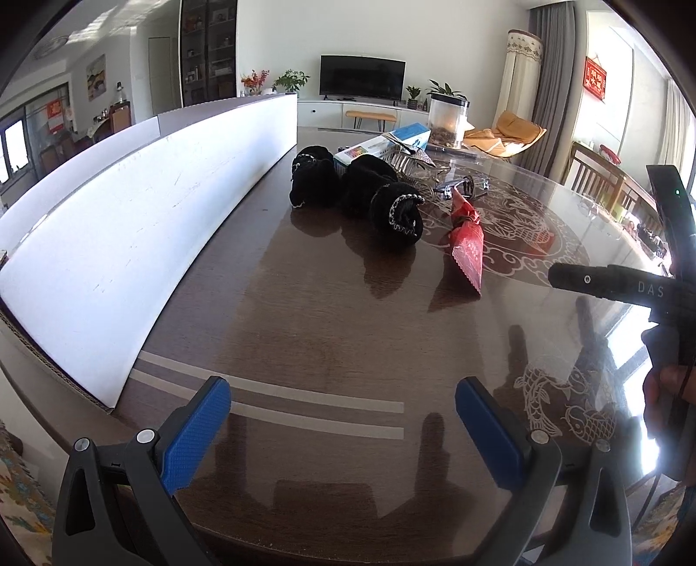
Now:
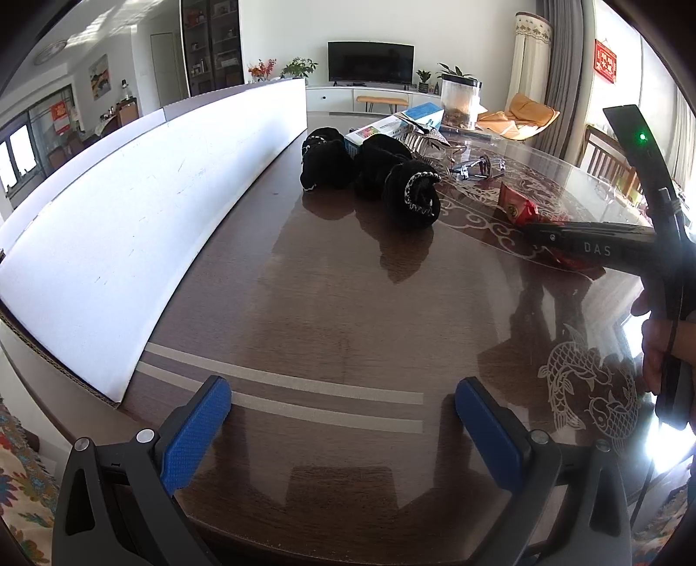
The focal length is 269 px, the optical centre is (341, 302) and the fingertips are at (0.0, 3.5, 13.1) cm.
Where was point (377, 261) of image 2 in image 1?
[361, 279]
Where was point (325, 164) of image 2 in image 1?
[313, 182]
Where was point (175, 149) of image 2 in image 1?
[174, 163]
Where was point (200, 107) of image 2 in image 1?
[197, 122]
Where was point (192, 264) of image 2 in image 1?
[184, 276]
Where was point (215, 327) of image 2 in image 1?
[206, 337]
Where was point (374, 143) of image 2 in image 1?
[362, 163]
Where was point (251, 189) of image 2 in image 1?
[241, 204]
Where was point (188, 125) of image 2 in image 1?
[185, 139]
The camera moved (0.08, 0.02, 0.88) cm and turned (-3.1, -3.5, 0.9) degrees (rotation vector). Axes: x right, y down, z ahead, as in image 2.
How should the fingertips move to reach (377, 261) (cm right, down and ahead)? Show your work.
Match in image 1: (361, 279)
Lens distortion: small
Without the rotation = (361, 279) rotated by (3.1, 3.5, -0.9) degrees = (377, 264)
Shift in y = 264 - 261 = 3 px, too small to triangulate
Estimated depth ≈ 17.1 cm
Right of the camera = (x - centre x) * depth / focal length = (377 - 341) * 17.1 / 269 = 2.3 cm
Down from the camera = (y - centre y) * depth / focal length = (261 - 302) * 17.1 / 269 = -2.6 cm
Offset = (right, down, depth) - fingertips = (2.3, -2.6, 17.1) - (0.0, 3.5, 13.1) = (2.3, -6.1, 4.0) cm
Between the fingers? no
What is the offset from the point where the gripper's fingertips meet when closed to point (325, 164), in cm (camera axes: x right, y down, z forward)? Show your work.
Match in image 1: (313, 182)
Lens distortion: small
Without the rotation = (313, 182) rotated by (3.1, 3.5, -0.9) degrees = (327, 165)
Shift in x = 327 - 325 = 2 px, too small to triangulate
Estimated depth ≈ 21.8 cm
Right of the camera ≈ -1.5 cm
Down from the camera ≈ -12.3 cm
Offset = (right, down, depth) - fingertips = (-1.5, -12.3, 21.8) - (0.0, 3.5, 13.1) = (-1.5, -15.8, 8.7) cm
Between the fingers? no
